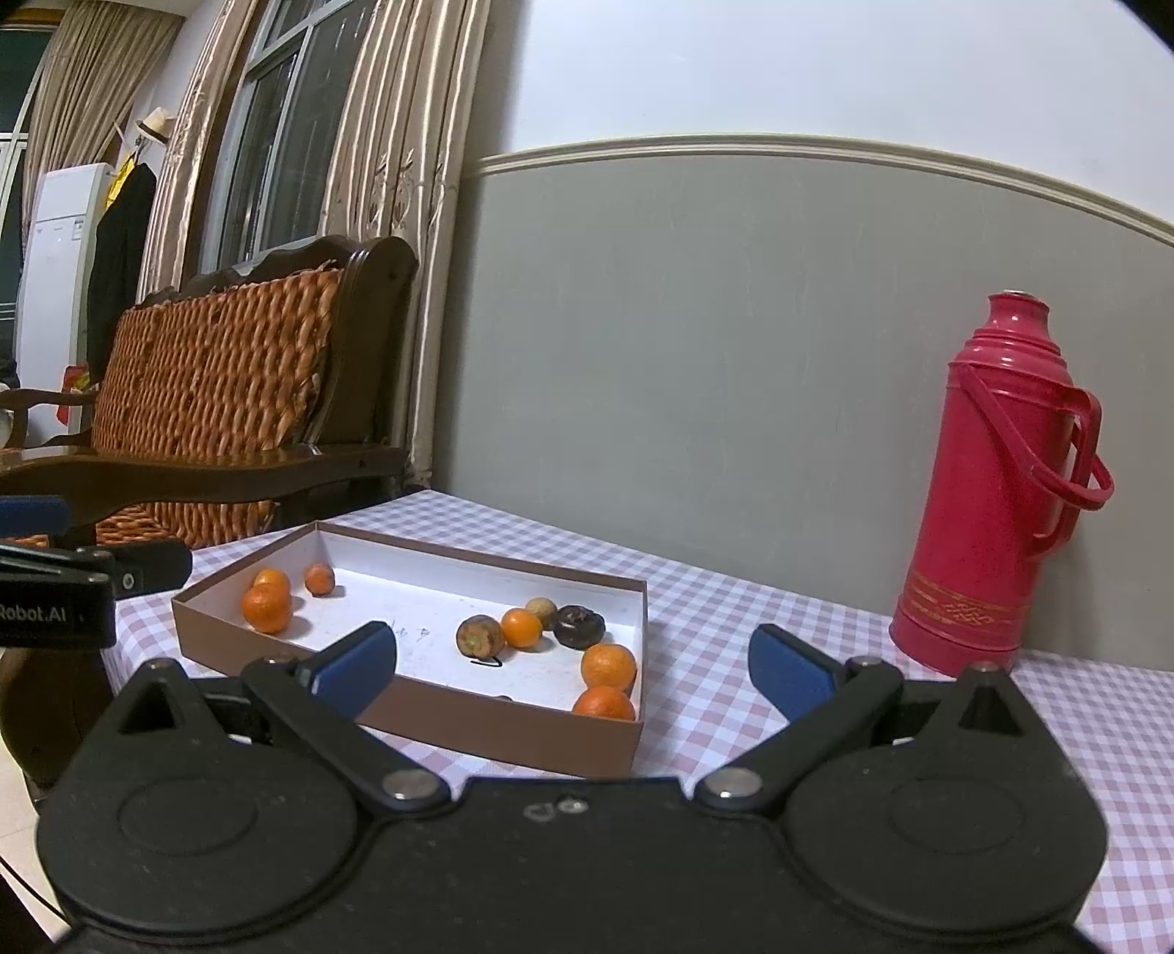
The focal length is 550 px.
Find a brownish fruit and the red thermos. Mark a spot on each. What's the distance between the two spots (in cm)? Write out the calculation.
Brownish fruit: at (480, 635), depth ~ 39.1 cm
Red thermos: at (1001, 485), depth ~ 37.6 cm
Difference across the image ~ 45.9 cm
Depth difference = 39.1 - 37.6 = 1.5 cm
Total distance = sqrt(difference across the image**2 + depth difference**2) = sqrt(45.9**2 + 1.5**2) = 45.9 cm
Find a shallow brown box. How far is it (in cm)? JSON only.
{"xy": [469, 723], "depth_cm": 28.5}
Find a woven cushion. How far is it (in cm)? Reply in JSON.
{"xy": [213, 412], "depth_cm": 85.9}
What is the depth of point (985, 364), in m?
0.381
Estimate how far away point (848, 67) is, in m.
0.495
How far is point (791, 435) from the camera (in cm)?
61.9
